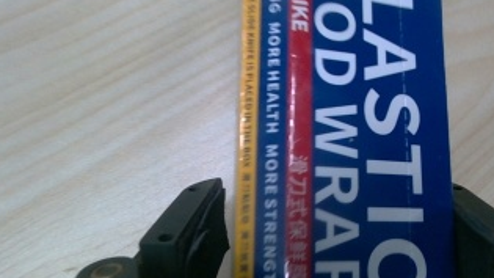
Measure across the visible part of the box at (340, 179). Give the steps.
Real size ≈ 5.2 cm
Endpoints: (237, 179), (450, 179)
Size in pixels = 450 - 237 = 213 px
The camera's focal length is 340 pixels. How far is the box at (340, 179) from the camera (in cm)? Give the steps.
Depth = focal length × real size / size in pixels = 340 × 5.2 / 213 = 8.3 cm
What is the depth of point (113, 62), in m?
0.125
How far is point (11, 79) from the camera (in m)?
0.120
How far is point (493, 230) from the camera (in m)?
0.070
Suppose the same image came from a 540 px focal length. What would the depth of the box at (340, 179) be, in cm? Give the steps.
Depth = focal length × real size / size in pixels = 540 × 5.2 / 213 = 13.2 cm
